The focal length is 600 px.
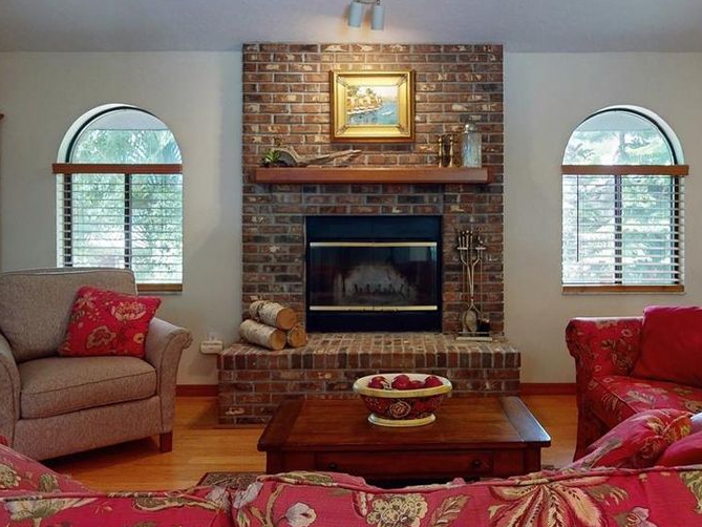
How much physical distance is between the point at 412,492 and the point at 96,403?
278cm

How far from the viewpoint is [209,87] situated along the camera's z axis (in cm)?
438

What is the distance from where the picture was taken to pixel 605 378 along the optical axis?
9.36 ft

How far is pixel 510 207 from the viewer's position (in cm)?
437

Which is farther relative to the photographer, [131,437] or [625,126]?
[625,126]

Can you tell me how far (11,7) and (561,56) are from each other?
148 inches

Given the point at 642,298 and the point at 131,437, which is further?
the point at 642,298

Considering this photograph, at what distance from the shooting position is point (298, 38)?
4181mm

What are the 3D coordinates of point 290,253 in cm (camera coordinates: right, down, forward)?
(-43, -8, 436)

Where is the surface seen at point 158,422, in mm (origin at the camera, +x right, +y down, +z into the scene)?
(-1036, 854, 3379)

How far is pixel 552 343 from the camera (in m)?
4.43

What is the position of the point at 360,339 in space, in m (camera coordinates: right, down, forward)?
(0.07, 0.51, 4.18)

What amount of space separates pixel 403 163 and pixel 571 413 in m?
2.02

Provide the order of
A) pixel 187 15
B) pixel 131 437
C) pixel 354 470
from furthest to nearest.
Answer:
pixel 187 15 → pixel 131 437 → pixel 354 470

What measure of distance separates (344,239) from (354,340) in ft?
2.43

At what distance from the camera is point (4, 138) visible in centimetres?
447

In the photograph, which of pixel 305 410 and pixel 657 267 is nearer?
pixel 305 410

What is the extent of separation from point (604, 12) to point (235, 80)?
2.58 meters

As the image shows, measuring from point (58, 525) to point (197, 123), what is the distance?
393cm

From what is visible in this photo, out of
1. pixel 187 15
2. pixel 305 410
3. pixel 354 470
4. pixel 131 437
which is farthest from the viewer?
pixel 187 15

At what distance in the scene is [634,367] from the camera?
291 cm

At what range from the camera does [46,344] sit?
353 cm

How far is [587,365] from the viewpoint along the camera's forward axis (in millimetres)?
2947
